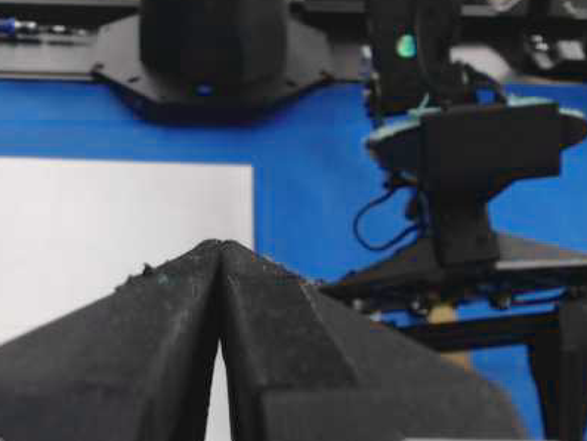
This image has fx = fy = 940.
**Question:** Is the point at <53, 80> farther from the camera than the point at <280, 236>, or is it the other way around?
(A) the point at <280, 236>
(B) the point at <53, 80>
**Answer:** (B)

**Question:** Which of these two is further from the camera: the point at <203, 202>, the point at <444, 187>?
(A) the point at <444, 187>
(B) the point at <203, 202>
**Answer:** (B)

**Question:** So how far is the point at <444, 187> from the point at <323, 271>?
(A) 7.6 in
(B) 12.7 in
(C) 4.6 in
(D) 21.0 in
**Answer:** (A)

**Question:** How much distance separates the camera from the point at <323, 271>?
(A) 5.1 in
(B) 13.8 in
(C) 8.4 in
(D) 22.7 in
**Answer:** (D)

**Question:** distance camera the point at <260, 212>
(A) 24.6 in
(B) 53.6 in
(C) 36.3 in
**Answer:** (A)

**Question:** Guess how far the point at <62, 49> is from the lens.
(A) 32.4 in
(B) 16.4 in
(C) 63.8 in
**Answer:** (A)

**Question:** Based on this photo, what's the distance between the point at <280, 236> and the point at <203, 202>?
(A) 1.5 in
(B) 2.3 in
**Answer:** (B)

